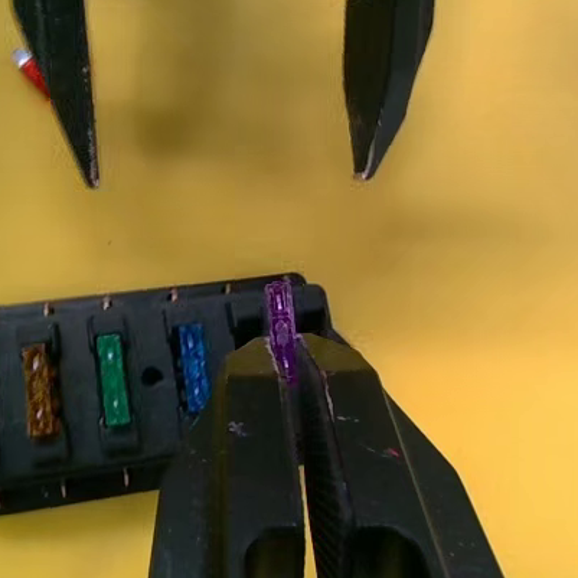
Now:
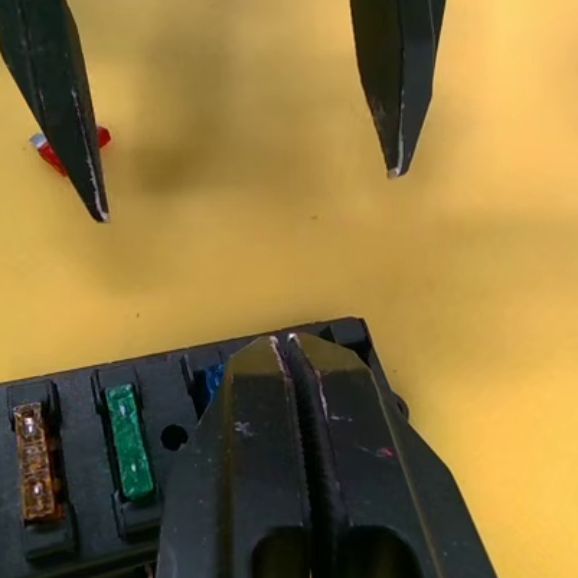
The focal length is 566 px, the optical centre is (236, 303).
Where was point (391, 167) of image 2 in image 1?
[358, 171]
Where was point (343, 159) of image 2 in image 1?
[319, 139]
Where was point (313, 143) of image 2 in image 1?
[295, 120]
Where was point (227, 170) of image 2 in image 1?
[216, 136]
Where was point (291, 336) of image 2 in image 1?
on the gripper
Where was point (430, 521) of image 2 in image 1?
on the gripper
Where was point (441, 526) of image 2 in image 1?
on the gripper
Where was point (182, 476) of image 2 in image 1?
on the gripper
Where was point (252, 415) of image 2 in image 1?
on the gripper
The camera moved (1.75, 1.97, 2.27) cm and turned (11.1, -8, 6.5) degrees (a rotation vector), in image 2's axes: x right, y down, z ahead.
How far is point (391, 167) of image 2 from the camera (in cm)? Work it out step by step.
Match in image 1: (358, 171)
Lens distortion: small
Corrected for the turn = (358, 171) rotated by (-11.1, 8, -6.5) degrees = (429, 263)
Disparity in y = 263 - 167 = 96 px
Pixels from centre = 263 - 303 = -40 px
Depth = (focal length · move down - pixels from centre · move ahead) / disparity = (566 · 1.97 - (-40) · 2.27) / 96 = (1115.02 - (-90.8)) / 96 = 1205.82 / 96 = 12.6 cm
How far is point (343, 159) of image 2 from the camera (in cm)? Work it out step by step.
Match in image 1: (319, 139)
Lens distortion: small
Corrected for the turn = (319, 139) rotated by (-11.1, 8, -6.5) degrees = (384, 237)
Disparity in y = 237 - 159 = 78 px
Pixels from centre = 237 - 303 = -66 px
Depth = (focal length · move down - pixels from centre · move ahead) / disparity = (566 · 1.97 - (-66) · 2.27) / 78 = (1115.02 - (-149.82)) / 78 = 1264.84 / 78 = 16.2 cm
